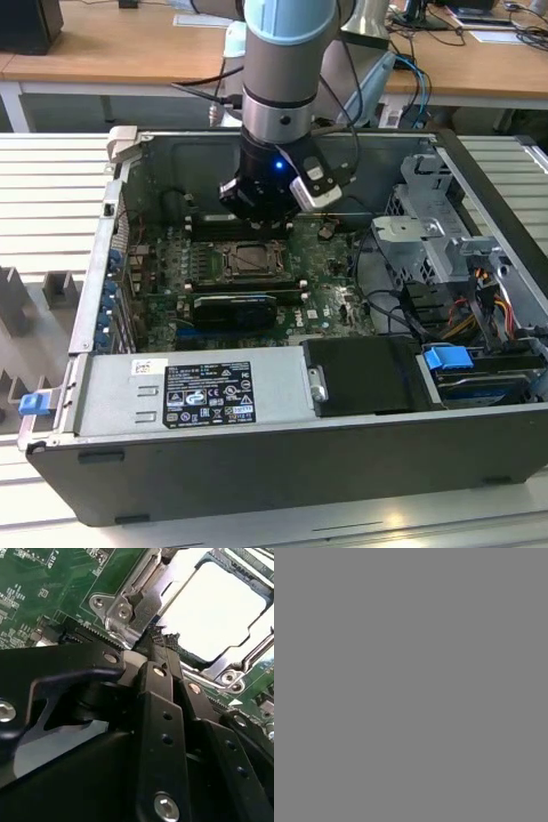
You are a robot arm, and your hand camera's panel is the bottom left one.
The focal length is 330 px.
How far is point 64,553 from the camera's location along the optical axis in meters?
0.148

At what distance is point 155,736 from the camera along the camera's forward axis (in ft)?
0.270

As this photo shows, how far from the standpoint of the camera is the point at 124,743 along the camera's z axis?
3.34 inches

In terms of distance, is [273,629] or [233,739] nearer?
[233,739]

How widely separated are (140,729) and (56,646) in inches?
1.48

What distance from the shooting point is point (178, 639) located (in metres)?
0.165

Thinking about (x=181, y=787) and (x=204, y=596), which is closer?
(x=181, y=787)

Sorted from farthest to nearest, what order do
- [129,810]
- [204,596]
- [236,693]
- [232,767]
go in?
[236,693], [204,596], [232,767], [129,810]

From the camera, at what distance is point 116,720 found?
0.112 m

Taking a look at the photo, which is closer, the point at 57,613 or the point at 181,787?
the point at 181,787

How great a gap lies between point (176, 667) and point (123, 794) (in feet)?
0.242

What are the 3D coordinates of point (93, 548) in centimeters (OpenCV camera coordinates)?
(-2.0, -6.3, 14.6)

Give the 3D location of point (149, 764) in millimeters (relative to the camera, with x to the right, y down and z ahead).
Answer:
(3, 17, 72)

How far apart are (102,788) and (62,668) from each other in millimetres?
37

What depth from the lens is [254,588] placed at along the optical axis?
15.0 cm

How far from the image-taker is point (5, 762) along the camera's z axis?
0.072 metres

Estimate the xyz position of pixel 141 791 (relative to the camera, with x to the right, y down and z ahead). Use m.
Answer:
(0.001, 0.021, 0.065)

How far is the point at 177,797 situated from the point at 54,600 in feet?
0.412

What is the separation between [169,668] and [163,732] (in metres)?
0.050

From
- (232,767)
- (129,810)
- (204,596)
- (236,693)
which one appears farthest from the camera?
(236,693)

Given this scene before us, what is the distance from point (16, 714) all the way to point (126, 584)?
9.9cm

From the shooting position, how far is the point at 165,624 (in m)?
0.160

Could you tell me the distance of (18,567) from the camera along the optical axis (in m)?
0.153
